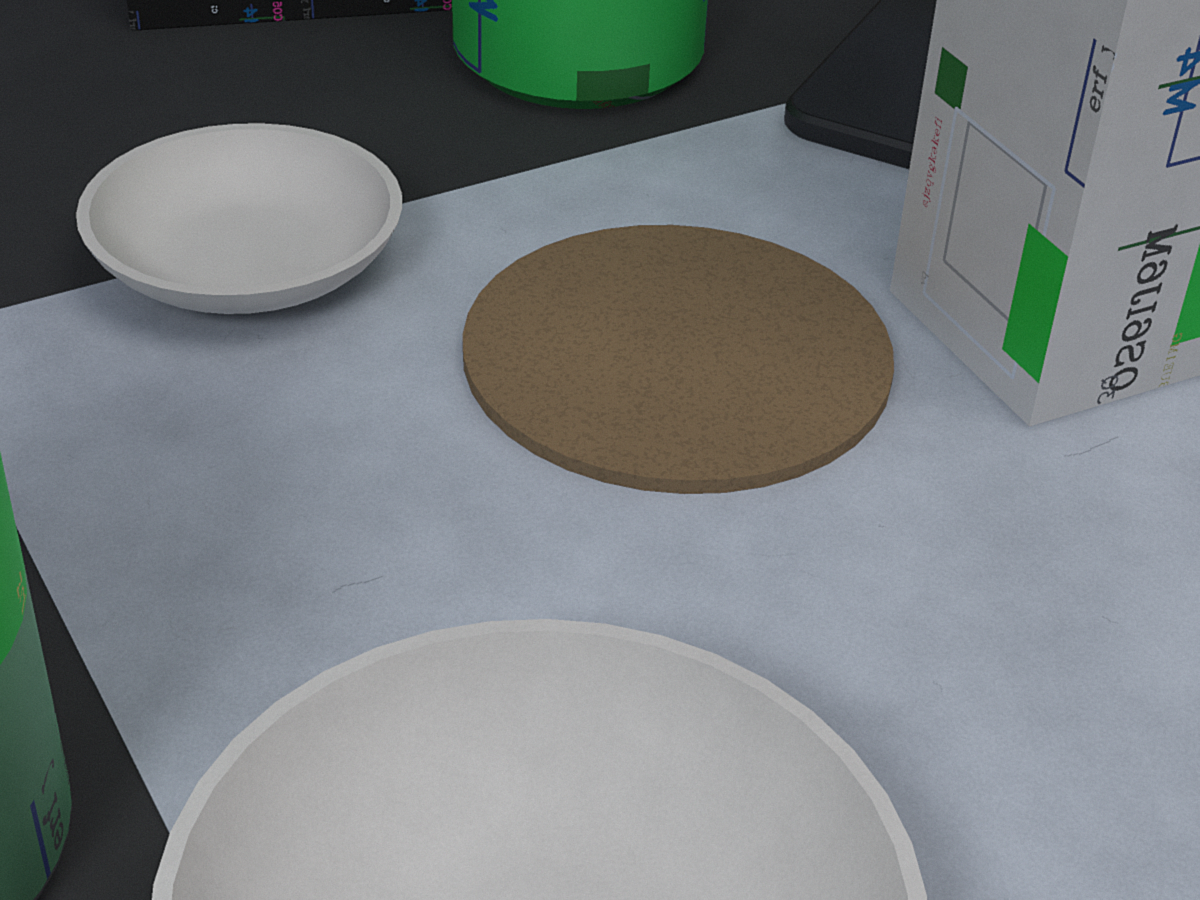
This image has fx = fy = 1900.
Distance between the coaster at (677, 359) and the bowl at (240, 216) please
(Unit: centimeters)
12.5 centimeters.
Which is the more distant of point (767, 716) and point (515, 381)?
Point (515, 381).
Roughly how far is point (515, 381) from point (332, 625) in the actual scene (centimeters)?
8.5 centimeters.
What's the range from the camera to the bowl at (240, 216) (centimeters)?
49.3 centimeters.
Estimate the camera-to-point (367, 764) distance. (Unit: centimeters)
33.3 centimeters.
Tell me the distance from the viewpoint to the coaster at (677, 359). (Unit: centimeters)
45.1 centimeters.
